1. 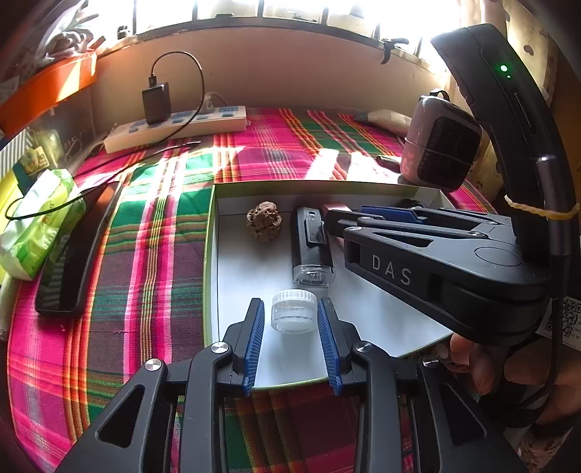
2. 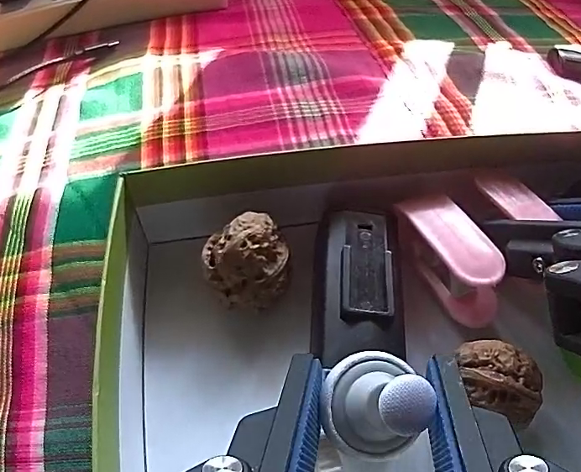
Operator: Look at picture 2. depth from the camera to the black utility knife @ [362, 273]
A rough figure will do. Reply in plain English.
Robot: The distance from the camera to the black utility knife @ [362, 273] is 15cm.
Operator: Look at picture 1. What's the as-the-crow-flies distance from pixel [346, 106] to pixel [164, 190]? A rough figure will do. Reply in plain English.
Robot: The vector from pixel [346, 106] to pixel [164, 190] has a length of 47cm.
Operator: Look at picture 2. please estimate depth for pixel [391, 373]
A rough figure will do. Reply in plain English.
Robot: The camera is separated from pixel [391, 373] by 11cm.
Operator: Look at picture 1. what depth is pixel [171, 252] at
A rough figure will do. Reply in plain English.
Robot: Pixel [171, 252] is at a depth of 16cm.
